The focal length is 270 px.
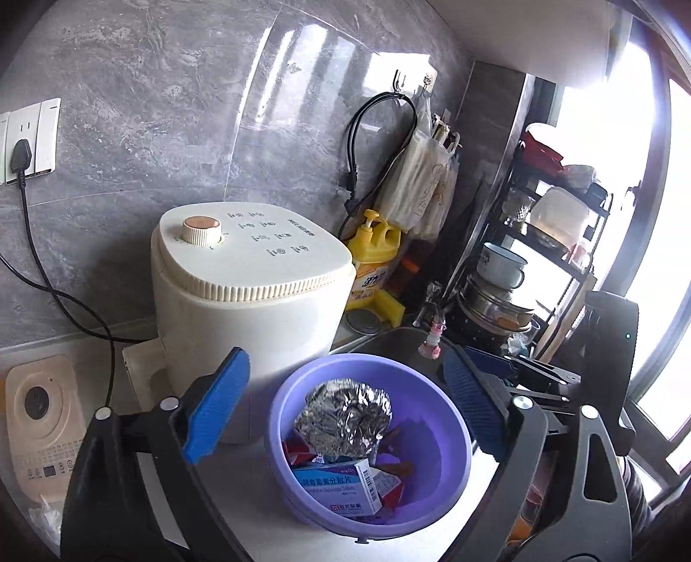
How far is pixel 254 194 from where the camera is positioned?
38.2 cm

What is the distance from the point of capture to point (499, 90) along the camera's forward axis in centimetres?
51.1

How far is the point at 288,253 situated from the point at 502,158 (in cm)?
64.6

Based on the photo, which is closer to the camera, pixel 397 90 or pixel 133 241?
pixel 133 241

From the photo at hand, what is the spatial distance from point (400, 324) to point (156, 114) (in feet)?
2.159

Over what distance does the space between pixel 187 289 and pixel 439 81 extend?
0.691m

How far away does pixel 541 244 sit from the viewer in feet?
1.673

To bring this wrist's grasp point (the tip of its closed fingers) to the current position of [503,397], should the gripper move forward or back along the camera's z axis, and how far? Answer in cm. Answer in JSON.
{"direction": "back", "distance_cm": 5.6}

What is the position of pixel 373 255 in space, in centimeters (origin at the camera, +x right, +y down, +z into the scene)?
(6.0, -4.6, 55.8)

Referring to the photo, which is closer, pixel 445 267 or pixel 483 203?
pixel 483 203

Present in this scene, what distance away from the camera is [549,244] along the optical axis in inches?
19.25

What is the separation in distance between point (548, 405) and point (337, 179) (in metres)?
0.472

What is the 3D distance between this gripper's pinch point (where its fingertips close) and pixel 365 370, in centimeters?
16.9

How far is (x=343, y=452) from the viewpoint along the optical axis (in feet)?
0.795

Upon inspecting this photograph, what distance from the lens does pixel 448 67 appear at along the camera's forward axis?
48.3 centimetres

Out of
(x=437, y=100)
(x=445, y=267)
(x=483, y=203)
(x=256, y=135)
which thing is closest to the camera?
(x=256, y=135)

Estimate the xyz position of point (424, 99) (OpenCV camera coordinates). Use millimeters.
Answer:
(182, -404, 488)

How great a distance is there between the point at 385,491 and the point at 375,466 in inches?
1.54

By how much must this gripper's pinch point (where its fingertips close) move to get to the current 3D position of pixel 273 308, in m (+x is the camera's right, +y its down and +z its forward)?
(-0.052, -0.011, 0.060)

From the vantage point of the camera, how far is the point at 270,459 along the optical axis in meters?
0.158

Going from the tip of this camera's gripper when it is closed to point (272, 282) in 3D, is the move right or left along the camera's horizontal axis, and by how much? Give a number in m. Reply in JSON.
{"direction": "left", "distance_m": 0.053}

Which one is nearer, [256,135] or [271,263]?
[271,263]

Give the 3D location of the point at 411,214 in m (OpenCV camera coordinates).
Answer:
(0.149, -0.139, 0.568)

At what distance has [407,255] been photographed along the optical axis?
2.389 feet

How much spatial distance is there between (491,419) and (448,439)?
209 millimetres

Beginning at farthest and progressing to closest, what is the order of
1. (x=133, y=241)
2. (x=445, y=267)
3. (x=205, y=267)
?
(x=445, y=267) > (x=133, y=241) > (x=205, y=267)

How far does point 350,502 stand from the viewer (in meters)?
0.198
